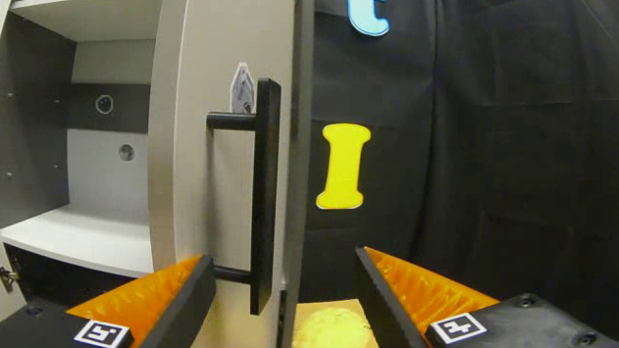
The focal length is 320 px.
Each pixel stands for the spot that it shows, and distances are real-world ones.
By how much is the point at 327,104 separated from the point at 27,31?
0.885m

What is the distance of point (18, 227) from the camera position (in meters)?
0.376

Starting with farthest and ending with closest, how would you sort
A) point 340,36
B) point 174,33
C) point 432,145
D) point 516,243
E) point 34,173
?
point 432,145
point 340,36
point 516,243
point 34,173
point 174,33

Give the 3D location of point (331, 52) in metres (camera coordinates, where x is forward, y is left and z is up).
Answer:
(0.975, -0.080, 0.457)

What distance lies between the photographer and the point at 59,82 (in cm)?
49.4

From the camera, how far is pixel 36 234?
0.385 metres

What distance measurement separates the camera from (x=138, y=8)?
1.223 ft

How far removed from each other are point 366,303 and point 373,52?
1050mm

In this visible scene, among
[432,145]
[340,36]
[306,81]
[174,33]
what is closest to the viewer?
[174,33]

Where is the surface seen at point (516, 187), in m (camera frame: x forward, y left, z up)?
(0.800, -0.621, -0.080)

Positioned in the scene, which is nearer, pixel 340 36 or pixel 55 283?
pixel 55 283

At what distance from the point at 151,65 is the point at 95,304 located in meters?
0.622

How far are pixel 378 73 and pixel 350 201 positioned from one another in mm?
519

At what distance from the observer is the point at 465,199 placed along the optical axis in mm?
995

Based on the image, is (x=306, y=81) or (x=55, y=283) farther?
(x=55, y=283)

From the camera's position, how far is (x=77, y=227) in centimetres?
46.9

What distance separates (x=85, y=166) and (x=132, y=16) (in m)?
0.396

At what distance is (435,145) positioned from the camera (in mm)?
1112

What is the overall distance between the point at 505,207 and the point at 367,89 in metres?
0.647

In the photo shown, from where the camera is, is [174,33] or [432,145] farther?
[432,145]

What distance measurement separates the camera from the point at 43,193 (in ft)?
1.577

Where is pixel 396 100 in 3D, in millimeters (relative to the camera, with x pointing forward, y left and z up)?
(1060, -317, 285)

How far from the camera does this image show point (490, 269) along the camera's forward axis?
0.875 metres
